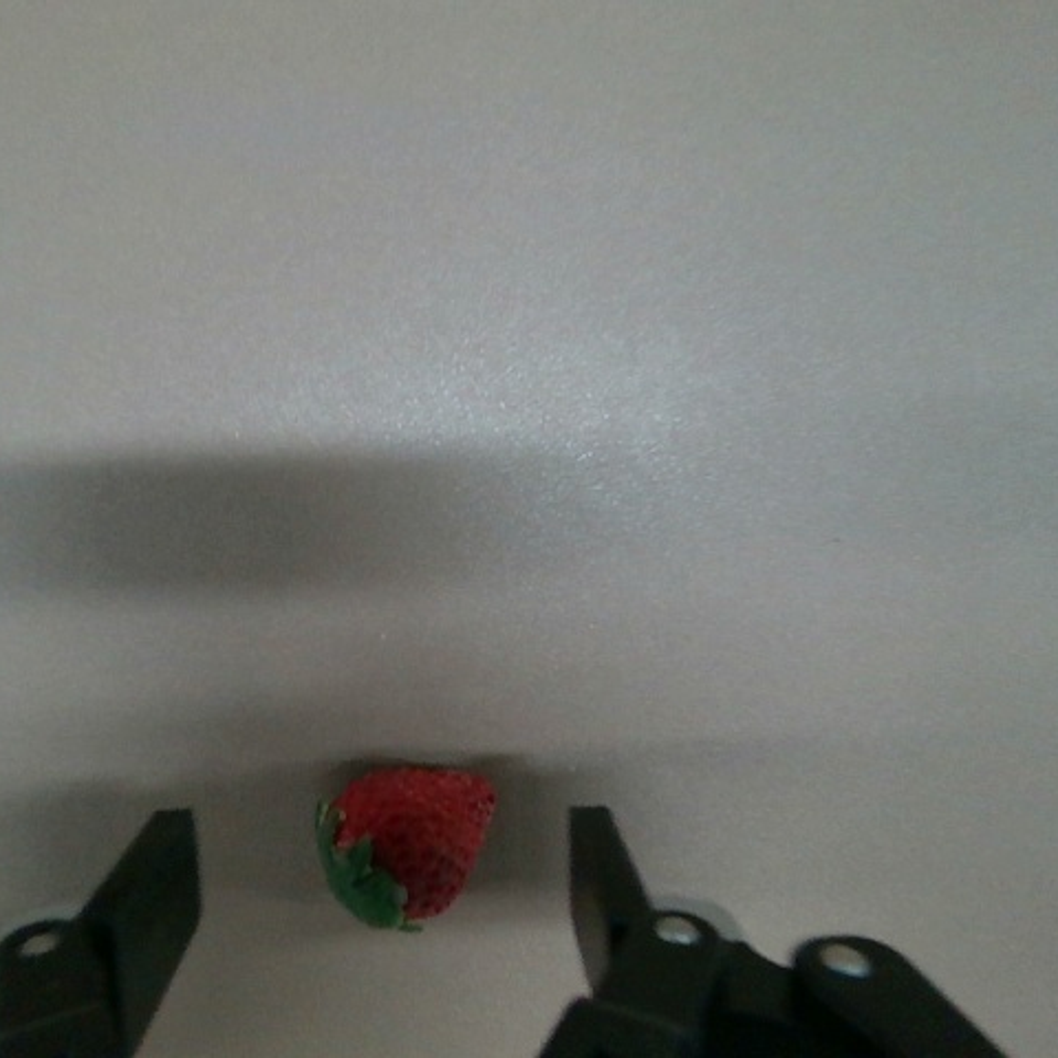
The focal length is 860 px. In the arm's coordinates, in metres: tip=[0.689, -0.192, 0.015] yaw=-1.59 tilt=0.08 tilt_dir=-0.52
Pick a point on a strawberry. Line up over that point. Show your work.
Strawberry: pixel (402, 832)
Going straight down, the gripper lands at: (383, 842)
Offset right in the picture ≈ 0.003 m
Offset up in the picture ≈ 0.002 m
Picture right, in the arm's axes = (cos(yaw), sin(yaw)) = (cos(-1.59), sin(-1.59)) = (-0.019, -1.000)
Picture up, in the arm's axes = (-sin(yaw), cos(yaw)) = (1.000, -0.019)
Move = offset right * picture right + offset up * picture up = 0.003 * (-0.019, -1.000) + 0.002 * (1.000, -0.019) = (0.002, -0.003) m
Target = tip + move = (0.689, -0.192) + (0.002, -0.003) = (0.691, -0.195) m
Length of the move = sqrt(0.002^2 + (-0.003)^2) = 0.004 m
Lined up already (within 0.02 m)? 0.004 < 0.02, so yes
